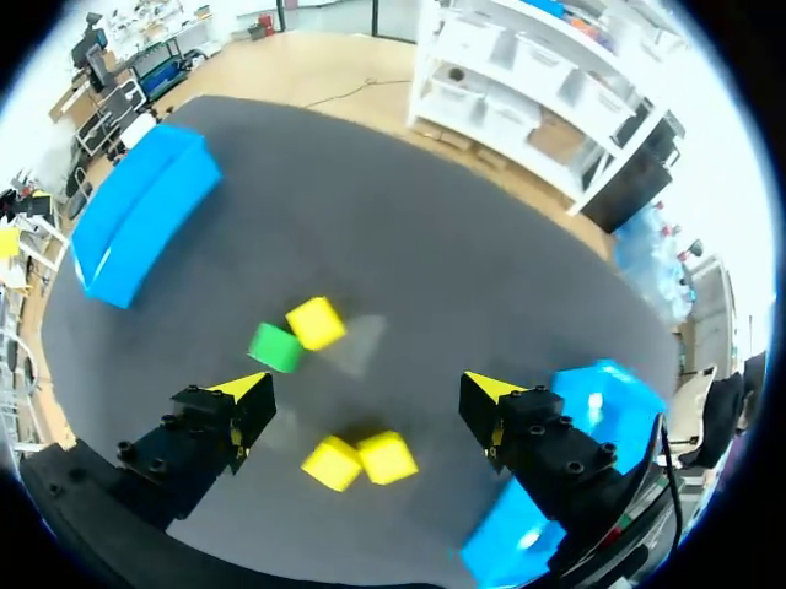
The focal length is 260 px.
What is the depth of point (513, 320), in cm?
22.0
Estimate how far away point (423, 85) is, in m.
1.071
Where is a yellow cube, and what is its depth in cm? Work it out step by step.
Position in the image: (317, 324)
Edge pixels: (304, 304), (328, 345)
Size in the image = sqrt((328 - 304)^2 + (345 - 304)^2) = 48 px
True size ≈ 3.6 cm
Depth = focal length * true size / size in the image = 260 * 3.6 / 48 = 19.5 cm
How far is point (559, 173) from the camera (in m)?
1.060
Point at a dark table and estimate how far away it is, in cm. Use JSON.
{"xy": [466, 281], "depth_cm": 23.1}
